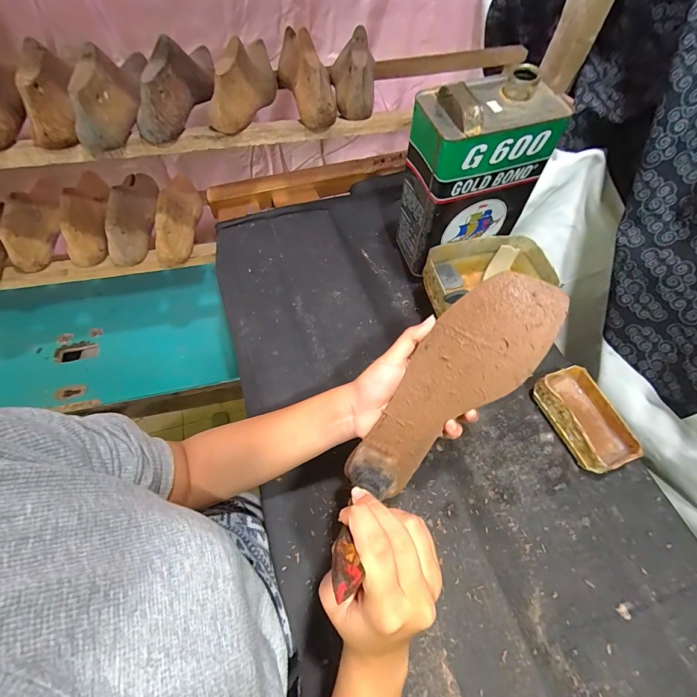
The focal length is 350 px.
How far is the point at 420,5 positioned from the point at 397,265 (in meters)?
0.646

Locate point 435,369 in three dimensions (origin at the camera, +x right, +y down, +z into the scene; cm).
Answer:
(7.8, 1.9, 31.6)

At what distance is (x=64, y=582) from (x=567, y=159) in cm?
78.8

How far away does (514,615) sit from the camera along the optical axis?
36.8cm

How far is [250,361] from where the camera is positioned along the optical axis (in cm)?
50.9

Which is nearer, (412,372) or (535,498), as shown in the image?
(412,372)

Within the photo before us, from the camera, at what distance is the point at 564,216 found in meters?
0.665

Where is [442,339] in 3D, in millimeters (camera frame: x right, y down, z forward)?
(85, -8, 316)

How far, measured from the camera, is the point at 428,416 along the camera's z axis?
31.8 centimetres

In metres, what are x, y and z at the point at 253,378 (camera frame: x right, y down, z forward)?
(-0.132, 0.042, 0.492)

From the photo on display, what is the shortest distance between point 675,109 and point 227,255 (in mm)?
657

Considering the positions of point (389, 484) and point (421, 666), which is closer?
point (389, 484)

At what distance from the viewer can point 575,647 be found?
37.5 centimetres

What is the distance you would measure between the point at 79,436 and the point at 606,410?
560 mm

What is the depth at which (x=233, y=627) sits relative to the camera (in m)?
0.230

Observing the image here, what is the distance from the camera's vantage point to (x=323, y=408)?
34.0 centimetres

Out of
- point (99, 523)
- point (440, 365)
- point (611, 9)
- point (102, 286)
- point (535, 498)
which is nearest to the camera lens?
point (99, 523)

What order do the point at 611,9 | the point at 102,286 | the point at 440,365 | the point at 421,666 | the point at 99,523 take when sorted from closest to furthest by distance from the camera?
the point at 99,523 → the point at 440,365 → the point at 421,666 → the point at 611,9 → the point at 102,286

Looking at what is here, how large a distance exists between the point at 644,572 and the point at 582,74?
2.294 feet

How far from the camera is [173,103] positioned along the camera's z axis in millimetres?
446

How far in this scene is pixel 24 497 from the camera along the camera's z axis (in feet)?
0.622

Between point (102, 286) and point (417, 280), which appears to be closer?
point (417, 280)

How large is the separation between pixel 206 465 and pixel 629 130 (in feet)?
2.550
